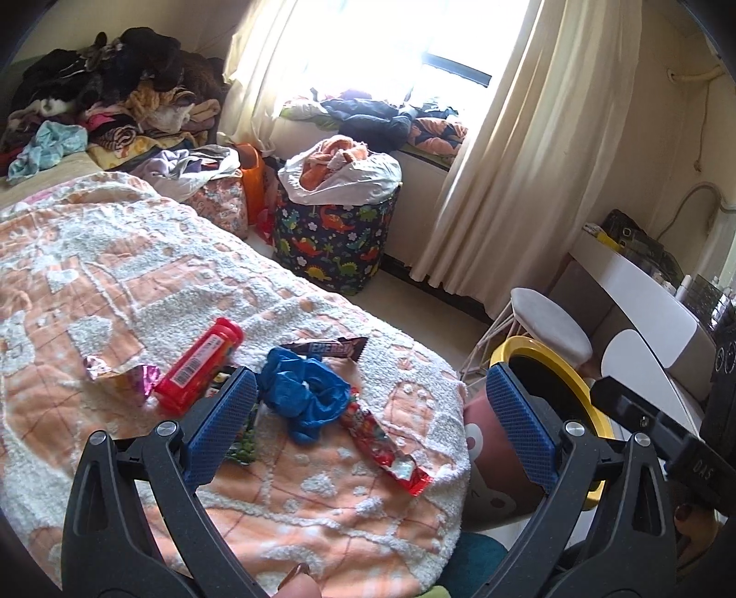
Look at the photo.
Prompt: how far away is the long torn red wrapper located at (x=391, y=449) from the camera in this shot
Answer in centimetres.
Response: ~18.8 centimetres

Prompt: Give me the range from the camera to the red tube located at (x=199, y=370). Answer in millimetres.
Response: ~173 millimetres

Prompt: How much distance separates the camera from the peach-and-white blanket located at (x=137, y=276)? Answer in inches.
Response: ~9.3 inches

